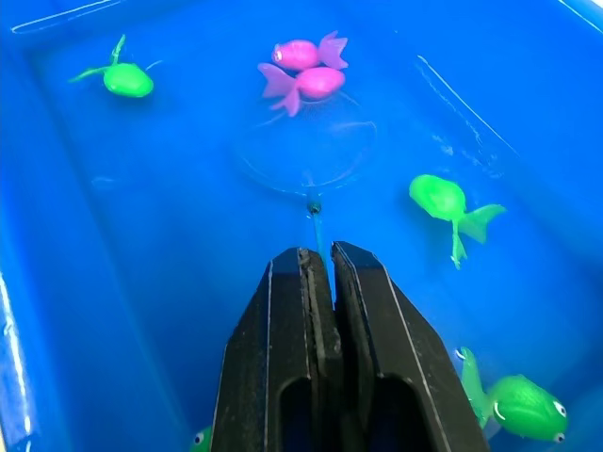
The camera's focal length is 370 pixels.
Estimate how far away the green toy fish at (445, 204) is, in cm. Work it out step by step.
Real size ≈ 4.0 cm
Opposite edges: (417, 177), (485, 242)
Size in the image = √((485 − 417)² + (242 − 177)²) = 94 px
Depth = focal length × real size / size in the image = 370 × 4.0 / 94 = 15.7 cm
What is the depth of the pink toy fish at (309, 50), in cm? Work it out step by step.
Real size ≈ 3.7 cm
Opposite edges: (273, 51), (342, 50)
Size in the image = √((342 − 273)² + (51 − 50)²) = 69 px
Depth = focal length × real size / size in the image = 370 × 3.7 / 69 = 19.8 cm
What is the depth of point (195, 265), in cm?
15.0
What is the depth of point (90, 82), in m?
0.189
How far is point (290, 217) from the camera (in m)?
0.161
